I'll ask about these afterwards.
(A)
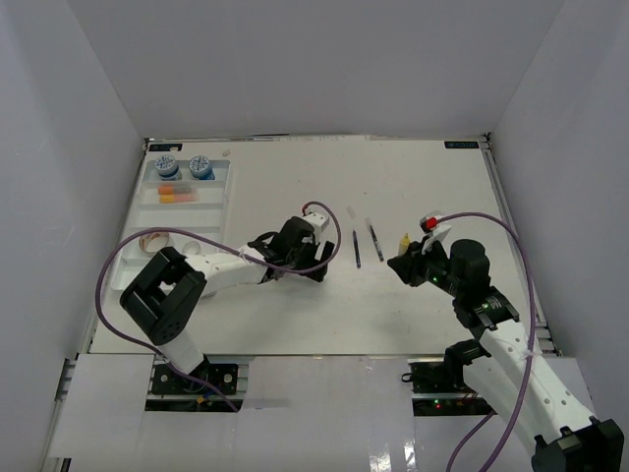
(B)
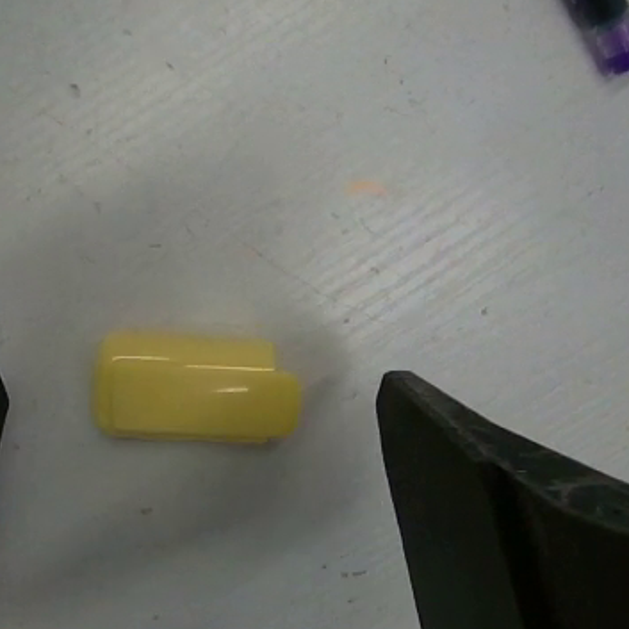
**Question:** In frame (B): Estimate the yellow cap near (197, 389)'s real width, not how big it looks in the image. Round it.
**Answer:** Approximately 2 centimetres.

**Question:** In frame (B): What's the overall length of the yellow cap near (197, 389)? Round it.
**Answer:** Approximately 5 centimetres.

